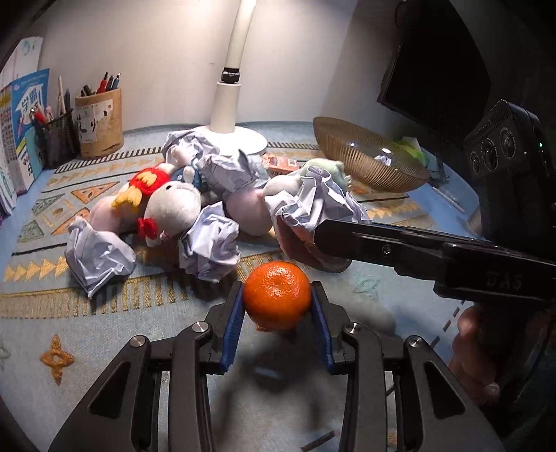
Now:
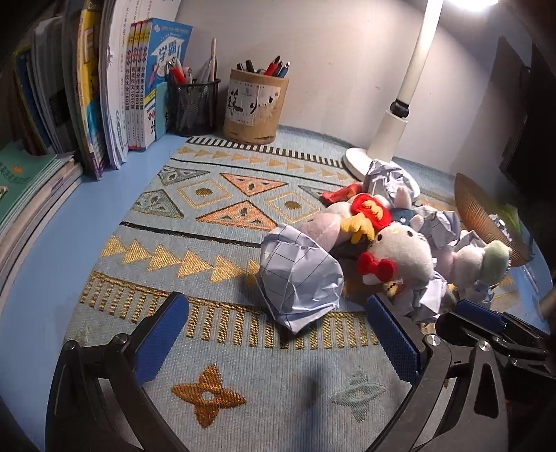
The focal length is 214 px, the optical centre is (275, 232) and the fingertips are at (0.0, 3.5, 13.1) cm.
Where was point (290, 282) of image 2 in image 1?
[76, 258]
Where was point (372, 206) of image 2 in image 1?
[145, 176]
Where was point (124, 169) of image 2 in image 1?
[15, 212]
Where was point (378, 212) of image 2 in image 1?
[150, 179]
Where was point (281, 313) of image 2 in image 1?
[85, 285]
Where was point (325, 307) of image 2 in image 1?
[107, 273]
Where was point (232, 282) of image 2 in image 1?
[66, 272]
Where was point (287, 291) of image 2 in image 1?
[78, 266]
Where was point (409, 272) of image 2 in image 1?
[167, 223]
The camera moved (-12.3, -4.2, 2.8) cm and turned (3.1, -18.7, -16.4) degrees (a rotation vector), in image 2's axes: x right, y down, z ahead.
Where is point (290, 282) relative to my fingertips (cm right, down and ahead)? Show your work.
In image 1: (76, 258)
Lens distortion: too large to triangulate
Depth by eye ≈ 12.7 cm
Right of the camera = (x - centre x) × depth / focal length = (290 - 275) × 12.7 / 214 = 0.9 cm
Down from the camera = (y - centre y) × depth / focal length = (282 - 232) × 12.7 / 214 = 3.0 cm
Offset = (right, down, depth) - fingertips = (0.9, 3.0, 12.7) - (0.0, 3.5, 13.1) = (0.9, -0.5, -0.4) cm
Would closing now pinch that exact spot? yes
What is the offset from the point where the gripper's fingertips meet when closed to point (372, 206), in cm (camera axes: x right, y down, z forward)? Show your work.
In image 1: (145, 176)
Lens distortion: too large to triangulate
Depth by eye ≈ 16.3 cm
Right of the camera ≈ 8.0 cm
Down from the camera ≈ -2.1 cm
Offset = (right, down, depth) - fingertips = (8.0, -2.1, 16.3) - (0.0, 3.5, 13.1) = (8.0, -5.6, 3.2) cm
Would closing now pinch that exact spot? no
